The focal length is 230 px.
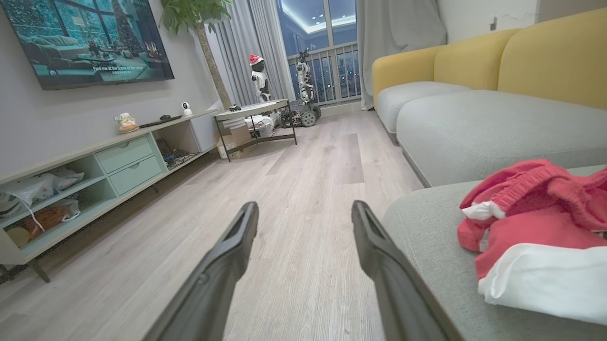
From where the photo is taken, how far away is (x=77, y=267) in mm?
1158

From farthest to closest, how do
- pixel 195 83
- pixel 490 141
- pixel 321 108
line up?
pixel 321 108, pixel 195 83, pixel 490 141

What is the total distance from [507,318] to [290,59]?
413.8cm

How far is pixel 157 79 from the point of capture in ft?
7.238

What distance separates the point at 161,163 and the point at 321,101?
111.35 inches

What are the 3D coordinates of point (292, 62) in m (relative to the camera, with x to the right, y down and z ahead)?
(-0.174, -1.761, 3.859)

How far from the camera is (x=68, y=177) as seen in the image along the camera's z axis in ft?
4.250

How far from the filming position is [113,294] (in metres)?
0.914

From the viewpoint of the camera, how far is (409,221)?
435 mm

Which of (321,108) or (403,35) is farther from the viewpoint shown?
(321,108)

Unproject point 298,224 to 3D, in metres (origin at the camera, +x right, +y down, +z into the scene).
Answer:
(-0.021, 0.254, 1.108)

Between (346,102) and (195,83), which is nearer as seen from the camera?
(195,83)

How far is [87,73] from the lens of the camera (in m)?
1.630

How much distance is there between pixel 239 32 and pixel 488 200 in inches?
155.37

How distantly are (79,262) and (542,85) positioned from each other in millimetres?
2458

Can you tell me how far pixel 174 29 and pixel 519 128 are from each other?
123.40 inches

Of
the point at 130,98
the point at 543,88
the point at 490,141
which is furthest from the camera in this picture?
the point at 130,98

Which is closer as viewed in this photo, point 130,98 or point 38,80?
point 38,80

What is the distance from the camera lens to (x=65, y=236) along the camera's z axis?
1.168 meters

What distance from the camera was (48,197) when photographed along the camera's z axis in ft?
3.969

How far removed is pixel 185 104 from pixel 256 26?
184.7cm

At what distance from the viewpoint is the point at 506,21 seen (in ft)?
5.608

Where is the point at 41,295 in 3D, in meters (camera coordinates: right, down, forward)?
(-1.175, 0.560, 0.998)
